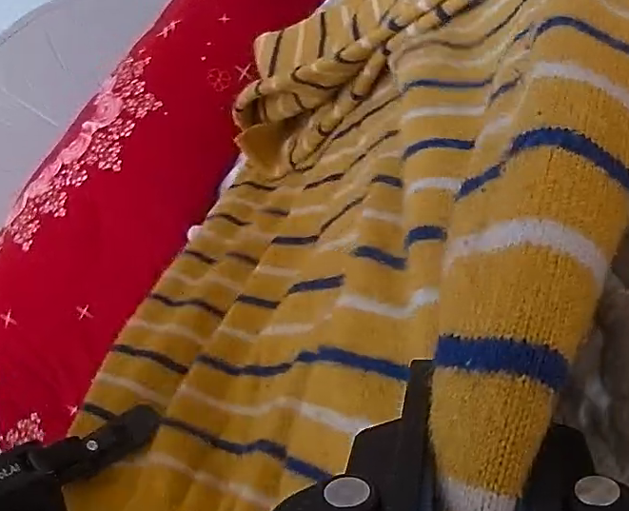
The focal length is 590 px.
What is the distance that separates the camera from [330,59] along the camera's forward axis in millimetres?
377

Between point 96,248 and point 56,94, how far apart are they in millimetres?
1125

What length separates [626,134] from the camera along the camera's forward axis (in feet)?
0.37

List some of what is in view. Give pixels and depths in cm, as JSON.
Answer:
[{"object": "red pillow", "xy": [108, 178], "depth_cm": 66.4}]

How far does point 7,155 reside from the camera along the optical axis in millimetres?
1450

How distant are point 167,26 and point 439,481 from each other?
2.554 ft

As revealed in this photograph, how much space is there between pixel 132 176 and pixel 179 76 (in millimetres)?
139

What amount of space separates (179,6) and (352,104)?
530 millimetres

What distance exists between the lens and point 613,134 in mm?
111

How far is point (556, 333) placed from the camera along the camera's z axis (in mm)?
92

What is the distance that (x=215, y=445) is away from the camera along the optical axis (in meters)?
0.23

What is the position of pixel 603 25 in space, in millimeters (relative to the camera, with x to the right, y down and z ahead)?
(74, -61, 132)

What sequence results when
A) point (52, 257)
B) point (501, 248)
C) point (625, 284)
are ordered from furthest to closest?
point (52, 257)
point (625, 284)
point (501, 248)

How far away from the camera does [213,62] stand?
2.358 feet

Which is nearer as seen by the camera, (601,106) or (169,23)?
(601,106)

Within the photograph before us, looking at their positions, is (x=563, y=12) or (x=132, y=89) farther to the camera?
(x=132, y=89)

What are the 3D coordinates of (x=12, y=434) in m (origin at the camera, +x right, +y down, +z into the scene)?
(-0.374, 0.211, 0.616)

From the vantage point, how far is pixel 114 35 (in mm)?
1689
